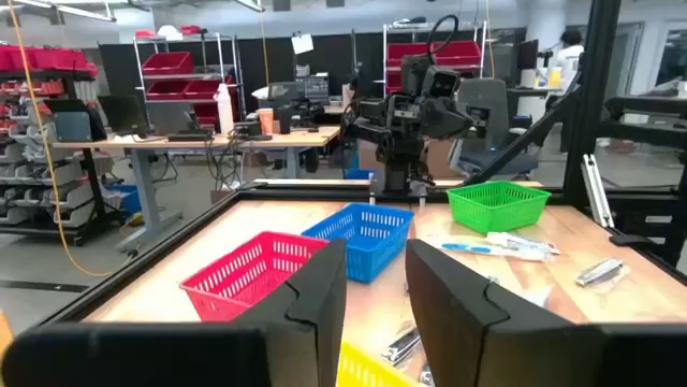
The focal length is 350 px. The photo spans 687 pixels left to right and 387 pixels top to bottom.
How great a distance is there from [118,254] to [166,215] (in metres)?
0.64

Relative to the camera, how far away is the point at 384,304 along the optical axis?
40.6 cm

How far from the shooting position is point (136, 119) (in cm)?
245.7

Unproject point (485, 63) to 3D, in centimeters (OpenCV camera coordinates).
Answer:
(167.1, -159.0, 414.8)

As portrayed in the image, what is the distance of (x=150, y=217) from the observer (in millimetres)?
2736

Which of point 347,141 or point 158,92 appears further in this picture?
point 158,92

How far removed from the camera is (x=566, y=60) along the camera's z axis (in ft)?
11.04

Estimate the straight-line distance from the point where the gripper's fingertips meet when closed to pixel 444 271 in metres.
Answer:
0.03

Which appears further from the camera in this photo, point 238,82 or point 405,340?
point 238,82

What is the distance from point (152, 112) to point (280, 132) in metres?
0.95

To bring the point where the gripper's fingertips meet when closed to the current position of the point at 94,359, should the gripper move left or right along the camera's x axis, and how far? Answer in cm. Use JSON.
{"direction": "left", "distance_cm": 3.6}

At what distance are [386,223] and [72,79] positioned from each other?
2.76m

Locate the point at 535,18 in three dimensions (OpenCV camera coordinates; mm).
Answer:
(2165, -2037, 3947)

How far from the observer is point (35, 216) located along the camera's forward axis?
2556 millimetres

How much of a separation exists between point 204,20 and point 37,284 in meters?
3.65

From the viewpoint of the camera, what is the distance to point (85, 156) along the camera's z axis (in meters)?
2.53

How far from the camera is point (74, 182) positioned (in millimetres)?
2519

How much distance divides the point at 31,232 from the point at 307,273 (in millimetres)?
3331

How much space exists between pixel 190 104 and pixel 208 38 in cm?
249.5

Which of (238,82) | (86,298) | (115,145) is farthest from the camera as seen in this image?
(238,82)

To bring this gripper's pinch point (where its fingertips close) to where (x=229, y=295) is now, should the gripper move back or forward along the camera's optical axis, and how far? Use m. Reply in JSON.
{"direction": "forward", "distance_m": 0.307}

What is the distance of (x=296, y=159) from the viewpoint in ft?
7.85

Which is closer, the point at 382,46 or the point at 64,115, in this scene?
the point at 64,115

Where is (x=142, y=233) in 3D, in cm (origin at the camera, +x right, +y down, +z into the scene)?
(-154.6, 28.2, 261.4)

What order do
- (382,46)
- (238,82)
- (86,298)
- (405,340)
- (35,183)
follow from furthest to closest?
(238,82) > (382,46) > (35,183) > (86,298) > (405,340)

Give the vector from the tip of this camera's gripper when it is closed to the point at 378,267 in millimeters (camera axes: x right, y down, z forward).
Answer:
(32, 73, 347)

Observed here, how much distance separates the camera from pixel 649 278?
1.455 ft
